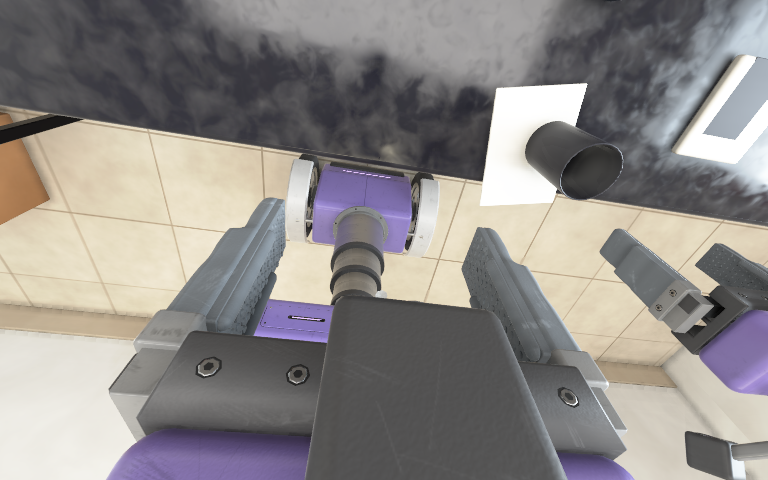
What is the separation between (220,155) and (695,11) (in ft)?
4.74

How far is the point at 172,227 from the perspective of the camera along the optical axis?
1.51 meters

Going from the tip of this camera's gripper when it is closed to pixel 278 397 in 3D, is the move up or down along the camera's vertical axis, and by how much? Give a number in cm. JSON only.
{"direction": "down", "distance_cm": 3.2}

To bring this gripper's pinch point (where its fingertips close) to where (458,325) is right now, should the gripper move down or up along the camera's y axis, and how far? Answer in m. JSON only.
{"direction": "down", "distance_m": 0.017}

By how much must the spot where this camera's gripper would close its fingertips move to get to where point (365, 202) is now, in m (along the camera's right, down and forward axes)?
(-0.063, -0.130, 0.921)

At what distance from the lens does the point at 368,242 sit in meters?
0.91

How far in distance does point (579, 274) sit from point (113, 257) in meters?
2.51

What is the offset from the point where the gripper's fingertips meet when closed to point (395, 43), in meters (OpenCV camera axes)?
(0.020, -0.302, 0.318)

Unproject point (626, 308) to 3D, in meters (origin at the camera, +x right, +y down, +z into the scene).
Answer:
(1.486, 0.420, 1.889)

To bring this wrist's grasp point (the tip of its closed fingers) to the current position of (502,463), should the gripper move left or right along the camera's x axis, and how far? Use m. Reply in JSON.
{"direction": "right", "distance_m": 0.016}

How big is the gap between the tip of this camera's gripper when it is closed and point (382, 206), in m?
0.93

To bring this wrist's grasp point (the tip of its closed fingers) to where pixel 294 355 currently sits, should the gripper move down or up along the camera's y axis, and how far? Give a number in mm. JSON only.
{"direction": "down", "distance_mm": 27}

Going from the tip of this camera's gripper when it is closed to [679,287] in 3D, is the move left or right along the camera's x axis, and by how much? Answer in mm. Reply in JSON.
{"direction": "right", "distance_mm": 207}

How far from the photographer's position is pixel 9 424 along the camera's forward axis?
132.9cm

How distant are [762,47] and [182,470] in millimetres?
841

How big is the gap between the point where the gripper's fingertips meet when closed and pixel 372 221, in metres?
0.87

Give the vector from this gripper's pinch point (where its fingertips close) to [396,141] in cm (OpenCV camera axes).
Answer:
(2.5, -17.7, 40.2)

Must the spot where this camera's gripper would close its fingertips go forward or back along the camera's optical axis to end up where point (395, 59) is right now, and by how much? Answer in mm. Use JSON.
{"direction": "forward", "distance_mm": 330}

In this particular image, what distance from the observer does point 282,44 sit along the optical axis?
474 millimetres

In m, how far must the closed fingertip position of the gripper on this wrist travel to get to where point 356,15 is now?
0.45
